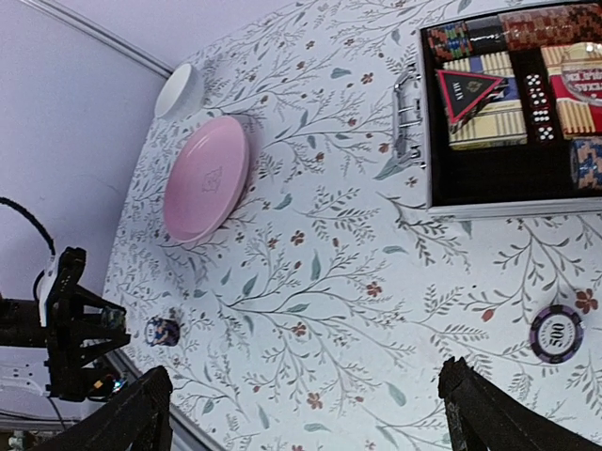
Which would be closer to the fingertips, the pink plate @ (208, 178) or the purple poker chip @ (557, 328)? purple poker chip
